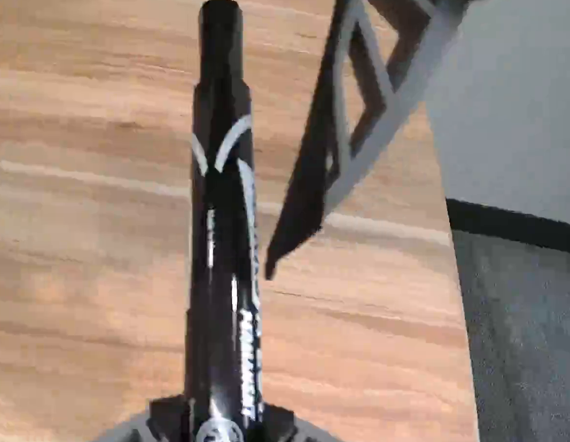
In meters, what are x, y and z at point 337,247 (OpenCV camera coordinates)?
(0.030, 0.014, 0.262)

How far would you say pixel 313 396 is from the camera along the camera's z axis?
0.197 metres

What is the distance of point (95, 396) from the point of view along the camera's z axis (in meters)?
0.175

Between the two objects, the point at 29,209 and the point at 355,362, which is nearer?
the point at 355,362

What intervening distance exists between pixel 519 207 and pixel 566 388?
0.533m

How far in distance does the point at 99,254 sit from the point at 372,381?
14.3 cm

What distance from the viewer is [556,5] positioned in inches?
39.96

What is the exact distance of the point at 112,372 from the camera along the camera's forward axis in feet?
0.603

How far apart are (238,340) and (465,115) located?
1.240m

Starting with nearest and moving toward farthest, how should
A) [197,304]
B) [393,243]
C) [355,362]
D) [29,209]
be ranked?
[197,304] → [355,362] → [29,209] → [393,243]

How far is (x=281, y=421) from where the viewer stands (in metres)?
0.103

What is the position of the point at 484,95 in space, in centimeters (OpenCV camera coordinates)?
(48.2, -30.3, 117.9)

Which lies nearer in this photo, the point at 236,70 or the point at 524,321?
the point at 236,70

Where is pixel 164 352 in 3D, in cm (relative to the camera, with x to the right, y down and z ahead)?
(-5.1, 5.6, 19.6)

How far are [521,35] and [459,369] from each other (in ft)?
3.507

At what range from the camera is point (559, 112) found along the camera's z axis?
47.34 inches

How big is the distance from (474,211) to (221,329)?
1.459 meters

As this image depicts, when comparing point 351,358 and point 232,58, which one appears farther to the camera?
point 351,358

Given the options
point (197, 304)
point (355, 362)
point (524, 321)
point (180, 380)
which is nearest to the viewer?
point (197, 304)

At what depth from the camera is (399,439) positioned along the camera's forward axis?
19.2 centimetres

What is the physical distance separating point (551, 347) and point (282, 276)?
1.280 metres

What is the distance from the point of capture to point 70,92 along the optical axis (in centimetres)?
31.4

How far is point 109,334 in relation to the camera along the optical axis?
196mm
